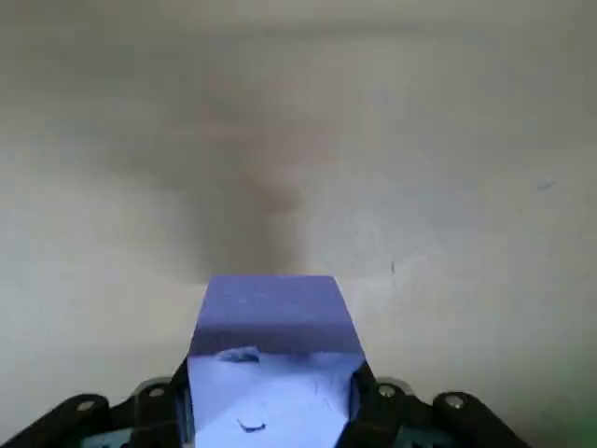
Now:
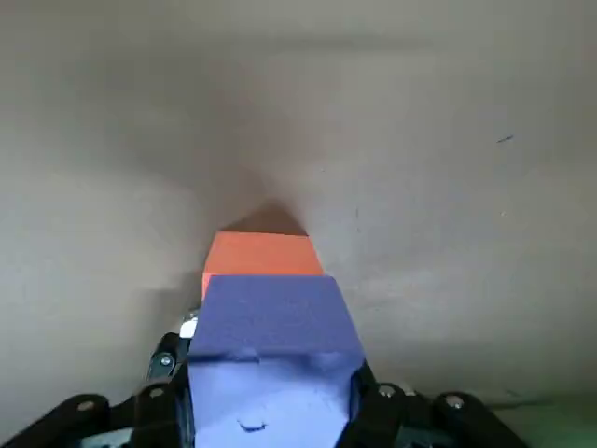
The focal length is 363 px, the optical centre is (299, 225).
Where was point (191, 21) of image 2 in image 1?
[218, 99]
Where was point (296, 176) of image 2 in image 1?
[330, 238]
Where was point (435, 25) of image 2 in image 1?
[468, 80]
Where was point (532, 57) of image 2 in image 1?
[571, 102]
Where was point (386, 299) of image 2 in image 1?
[423, 342]
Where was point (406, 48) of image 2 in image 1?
[438, 105]
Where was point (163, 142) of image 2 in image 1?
[198, 216]
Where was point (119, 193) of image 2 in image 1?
[159, 266]
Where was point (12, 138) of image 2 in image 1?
[54, 224]
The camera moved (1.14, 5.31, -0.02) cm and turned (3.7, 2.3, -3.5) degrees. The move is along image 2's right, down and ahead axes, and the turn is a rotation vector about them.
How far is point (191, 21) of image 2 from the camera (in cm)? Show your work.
In image 1: (218, 99)
Lens distortion: small
With the camera's turn undone = (218, 99) rotated by (-3.7, -2.3, 3.5) degrees = (211, 119)
Parallax in y = 119 − 21 = 98 px
Pixels from centre = 119 − 225 = -106 px
Depth = (focal length × move down − pixels from centre × move ahead) / parallax = (363 × 5.31 − (-106) × (-0.02)) / 98 = (1927.53 − 2.12) / 98 = 1925.41 / 98 = 19.6 cm
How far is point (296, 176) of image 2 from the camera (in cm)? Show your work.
In image 1: (330, 238)
Lens distortion: small
With the camera's turn undone = (330, 238) rotated by (-3.7, -2.3, 3.5) degrees = (314, 263)
Parallax in y = 263 − 176 = 87 px
Pixels from centre = 263 − 225 = 38 px
Depth = (focal length × move down − pixels from centre × move ahead) / parallax = (363 × 5.31 − 38 × (-0.02)) / 87 = (1927.53 − (-0.76)) / 87 = 1928.29 / 87 = 22.2 cm
